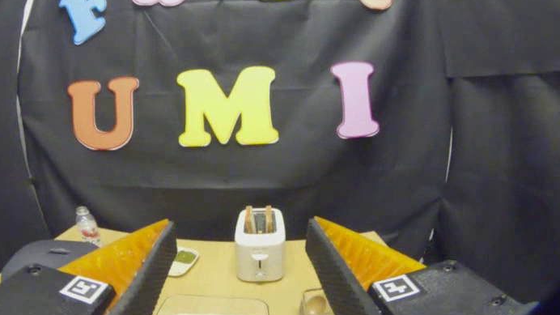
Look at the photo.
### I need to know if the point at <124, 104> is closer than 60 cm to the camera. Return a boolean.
False

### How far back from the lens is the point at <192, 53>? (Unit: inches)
33.1 in.

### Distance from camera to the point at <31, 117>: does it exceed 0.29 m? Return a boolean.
True

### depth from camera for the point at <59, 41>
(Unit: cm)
66.9 cm.

